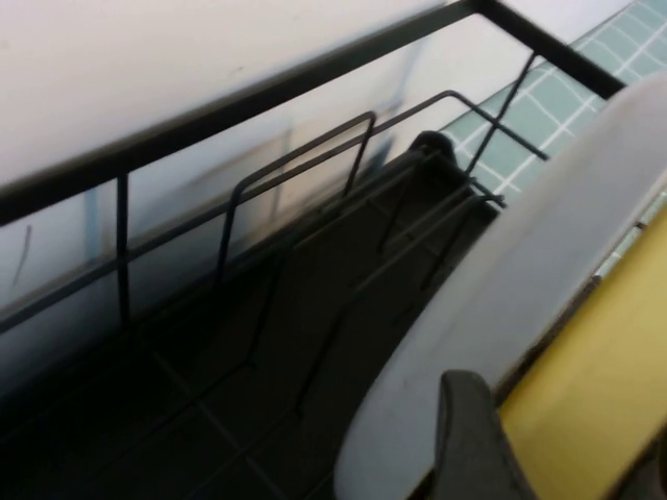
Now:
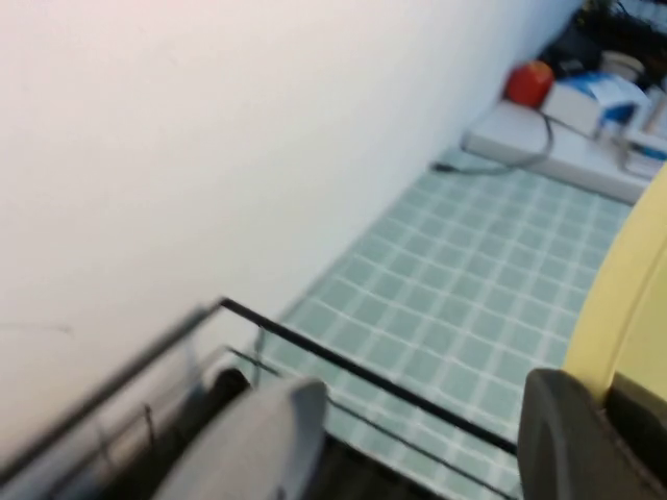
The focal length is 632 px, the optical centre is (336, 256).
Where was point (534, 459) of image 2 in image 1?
on the gripper
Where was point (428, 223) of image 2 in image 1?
[637, 57]
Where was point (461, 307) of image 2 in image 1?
out of view
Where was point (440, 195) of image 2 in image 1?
[649, 33]
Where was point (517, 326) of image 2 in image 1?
out of view
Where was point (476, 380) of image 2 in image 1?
out of view
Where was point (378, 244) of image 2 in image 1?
hidden
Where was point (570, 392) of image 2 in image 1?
on the gripper
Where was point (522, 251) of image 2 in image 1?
out of view
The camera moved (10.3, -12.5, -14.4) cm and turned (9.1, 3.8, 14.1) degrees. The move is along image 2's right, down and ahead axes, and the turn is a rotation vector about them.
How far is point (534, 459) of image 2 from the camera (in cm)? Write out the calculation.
Match in image 1: it moves with the camera, so can't triangulate
Depth by eye ≈ 10.9 cm
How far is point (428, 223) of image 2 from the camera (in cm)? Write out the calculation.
Match in image 1: (637, 57)
Lens distortion: small
Without the rotation = (637, 57) rotated by (-9.1, -3.8, -14.1) degrees = (535, 109)
Shift in y = 109 − 223 = -114 px
Pixels from centre = 109 − 256 = -147 px
Depth = (focal length × move down − pixels from centre × move ahead) ÷ shift = (632 × (-12.5) − (-147) × (-14.4)) ÷ (-114) = (-7900 − 2116.8) ÷ (-114) = -10016.8 ÷ (-114) = 87.9 cm
